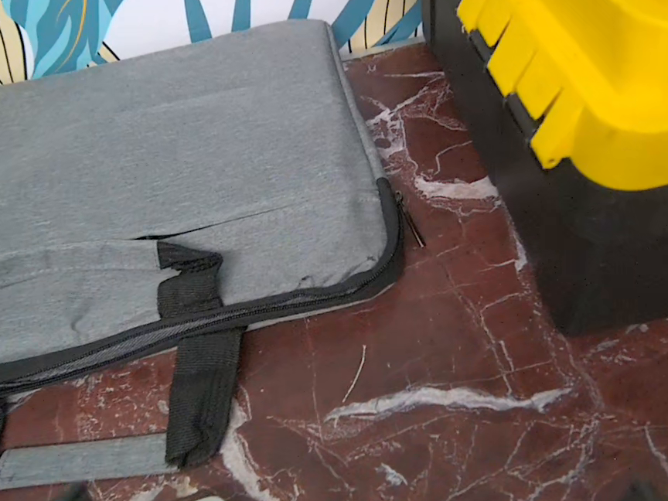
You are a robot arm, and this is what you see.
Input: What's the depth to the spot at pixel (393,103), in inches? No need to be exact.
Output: 18 in
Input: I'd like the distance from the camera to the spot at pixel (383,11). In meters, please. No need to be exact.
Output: 0.52 m
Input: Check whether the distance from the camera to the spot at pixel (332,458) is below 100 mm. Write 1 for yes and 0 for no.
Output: 0
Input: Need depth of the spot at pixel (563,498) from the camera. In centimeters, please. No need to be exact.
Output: 25 cm
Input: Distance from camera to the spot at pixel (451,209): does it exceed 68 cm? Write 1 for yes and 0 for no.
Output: 0
